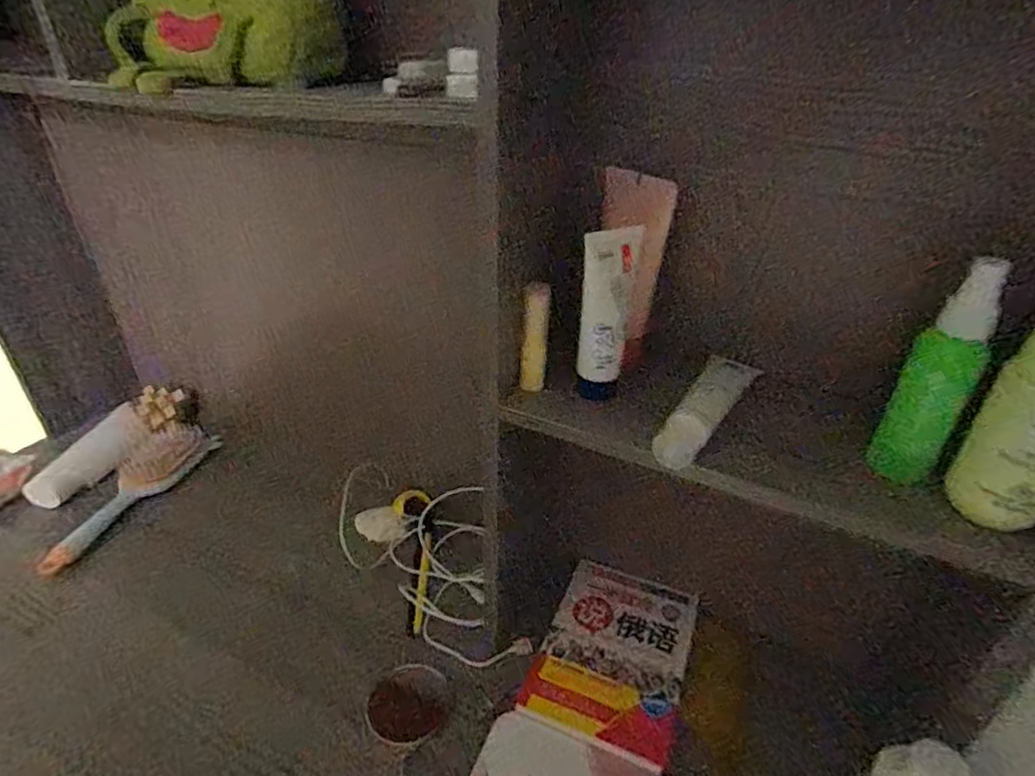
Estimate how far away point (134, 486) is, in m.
0.666
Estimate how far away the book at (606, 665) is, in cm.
51.3
